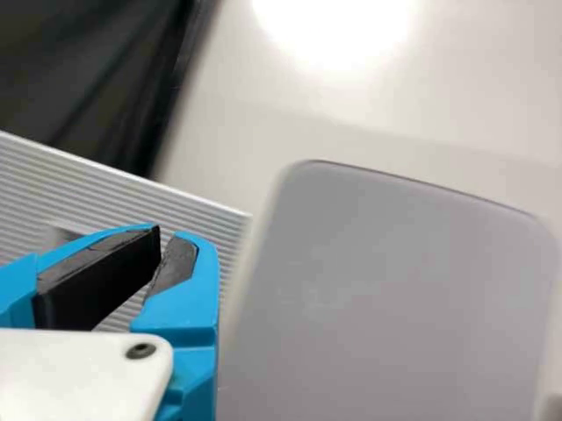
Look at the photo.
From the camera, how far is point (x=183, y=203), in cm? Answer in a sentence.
The depth at point (x=183, y=203) is 45 cm.
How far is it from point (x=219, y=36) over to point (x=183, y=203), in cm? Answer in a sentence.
Measured in 3D, the distance from point (x=219, y=36) to point (x=183, y=203) is 73 cm.
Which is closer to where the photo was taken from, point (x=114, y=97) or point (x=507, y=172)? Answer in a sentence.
Depth-wise, of point (x=114, y=97) and point (x=507, y=172), the nearer is point (x=507, y=172).
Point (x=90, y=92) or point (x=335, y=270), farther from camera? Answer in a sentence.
Comparing point (x=335, y=270) and point (x=90, y=92), the more distant object is point (x=90, y=92).
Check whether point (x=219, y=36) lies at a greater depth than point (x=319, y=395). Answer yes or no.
yes
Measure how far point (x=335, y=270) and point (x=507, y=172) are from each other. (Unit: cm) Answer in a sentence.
The Euclidean distance from point (x=335, y=270) to point (x=507, y=172) measures 60 cm.
